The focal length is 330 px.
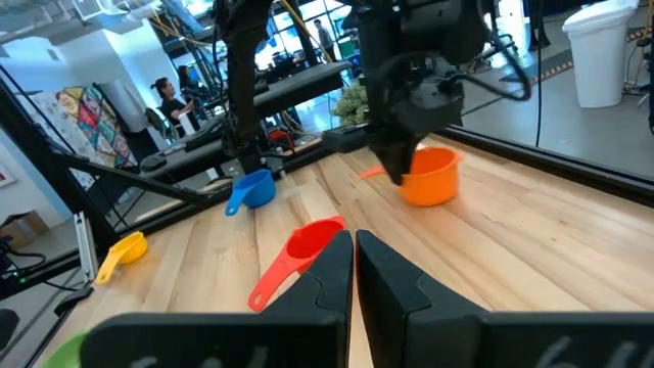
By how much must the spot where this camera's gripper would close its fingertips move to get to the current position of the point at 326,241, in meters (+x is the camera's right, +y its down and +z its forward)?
(-0.007, 0.051, 0.299)

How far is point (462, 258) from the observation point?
0.341 m

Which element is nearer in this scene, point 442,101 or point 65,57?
point 442,101

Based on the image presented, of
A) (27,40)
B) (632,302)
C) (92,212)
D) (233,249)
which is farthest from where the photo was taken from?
(27,40)

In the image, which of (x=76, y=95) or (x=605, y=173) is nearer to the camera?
(x=605, y=173)

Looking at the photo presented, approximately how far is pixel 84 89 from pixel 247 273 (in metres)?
5.519

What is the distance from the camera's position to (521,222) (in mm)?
355

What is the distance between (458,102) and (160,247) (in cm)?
59.2

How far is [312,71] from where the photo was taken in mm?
1231

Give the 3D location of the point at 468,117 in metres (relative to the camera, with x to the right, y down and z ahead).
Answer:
(1.355, -0.640, 3.090)

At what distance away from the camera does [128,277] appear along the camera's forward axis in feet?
1.938

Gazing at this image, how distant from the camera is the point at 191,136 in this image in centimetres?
122.6

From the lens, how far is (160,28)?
15.257ft

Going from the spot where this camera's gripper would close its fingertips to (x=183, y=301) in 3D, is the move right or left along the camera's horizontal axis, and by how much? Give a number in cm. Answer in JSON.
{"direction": "left", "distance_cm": 20.6}

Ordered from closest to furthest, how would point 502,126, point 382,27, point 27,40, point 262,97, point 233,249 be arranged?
point 382,27 → point 233,249 → point 262,97 → point 502,126 → point 27,40

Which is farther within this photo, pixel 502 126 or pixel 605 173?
pixel 502 126

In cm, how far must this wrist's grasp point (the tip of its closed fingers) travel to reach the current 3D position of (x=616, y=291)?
26.5

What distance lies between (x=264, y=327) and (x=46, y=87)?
221.73 inches

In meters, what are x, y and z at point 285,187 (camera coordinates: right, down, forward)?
(-0.080, 0.005, 0.695)

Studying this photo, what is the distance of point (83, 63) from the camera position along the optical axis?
4586mm

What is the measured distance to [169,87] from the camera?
4.369 meters

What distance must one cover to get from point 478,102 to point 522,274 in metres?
3.461

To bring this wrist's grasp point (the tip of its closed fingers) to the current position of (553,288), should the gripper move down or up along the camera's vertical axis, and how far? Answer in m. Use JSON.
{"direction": "down", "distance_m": 0.068}

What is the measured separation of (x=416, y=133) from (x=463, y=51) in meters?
0.092

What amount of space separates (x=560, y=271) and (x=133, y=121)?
19.416 ft

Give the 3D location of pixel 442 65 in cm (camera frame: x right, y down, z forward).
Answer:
(12.6, -12.6, 34.8)

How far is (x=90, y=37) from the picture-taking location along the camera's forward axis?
4.511 meters
